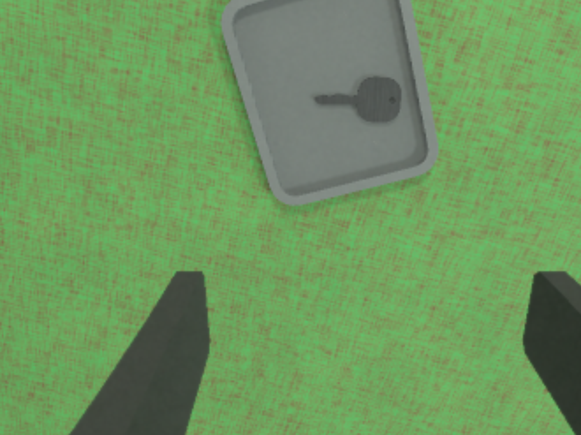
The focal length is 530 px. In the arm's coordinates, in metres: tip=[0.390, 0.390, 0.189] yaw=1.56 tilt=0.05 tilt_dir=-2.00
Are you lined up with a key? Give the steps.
Key: pixel (370, 99)
Going straight down, the gripper lands at: (344, 112)
Gap right in the image ≈ 0.015 m
Gap up in the image ≈ 0.008 m
Image right, in the arm's axes = (cos(yaw), sin(yaw)) = (cos(1.56), sin(1.56)) = (0.011, 1.000)
Image up, in the arm's axes = (-sin(yaw), cos(yaw)) = (-1.000, 0.011)
Move = gap right · image right + gap up · image up = 0.015 · (0.011, 1.000) + 0.008 · (-1.000, 0.011) = (-0.008, 0.015) m
New position = tip + move = (0.390, 0.390) + (-0.008, 0.015) = (0.382, 0.405) m
Distance to move = √((-0.008)² + 0.015²) = 0.017 m
Lined up (within 0.02 m)? 0.017 < 0.02, so yes
